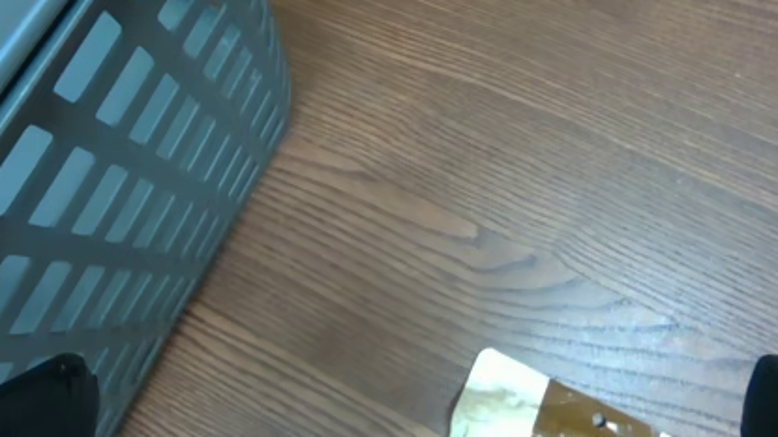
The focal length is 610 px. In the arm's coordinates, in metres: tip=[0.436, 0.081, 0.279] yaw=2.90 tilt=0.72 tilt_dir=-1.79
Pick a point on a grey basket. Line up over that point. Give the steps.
Grey basket: at (25, 210)
Going straight down, the gripper lands at: (419, 355)
Error right in the picture: about -0.119 m
Error up in the picture: about 0.045 m
Picture right, in the arm's axes = (cos(yaw), sin(yaw)) = (cos(2.90), sin(2.90)) = (-0.971, 0.239)
Picture up, in the arm's axes = (-sin(yaw), cos(yaw)) = (-0.239, -0.971)
Move = error right * picture right + error up * picture up = -0.119 * (-0.971, 0.239) + 0.045 * (-0.239, -0.971) = (0.105, -0.072) m
Target = tip + move = (0.436, 0.081) + (0.105, -0.072) = (0.541, 0.009) m
Length of the move = sqrt(0.105^2 + (-0.072)^2) = 0.127 m
Already lined up (within 0.02 m)? 0.127 >= 0.02, so no
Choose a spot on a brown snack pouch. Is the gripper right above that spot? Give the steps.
Brown snack pouch: at (533, 426)
Going straight down, the gripper lands at: (419, 355)
Error right in the picture: about 0.065 m
Error up in the picture: about -0.039 m
Picture right, in the arm's axes = (cos(yaw), sin(yaw)) = (cos(2.90), sin(2.90)) = (-0.971, 0.239)
Picture up, in the arm's axes = (-sin(yaw), cos(yaw)) = (-0.239, -0.971)
Move = error right * picture right + error up * picture up = 0.065 * (-0.971, 0.239) + (-0.039) * (-0.239, -0.971) = (-0.054, 0.053) m
Target = tip + move = (0.436, 0.081) + (-0.054, 0.053) = (0.382, 0.134) m
Length of the move = sqrt((-0.054)^2 + 0.053^2) = 0.076 m
Lined up (within 0.02 m)? 0.076 >= 0.02, so no
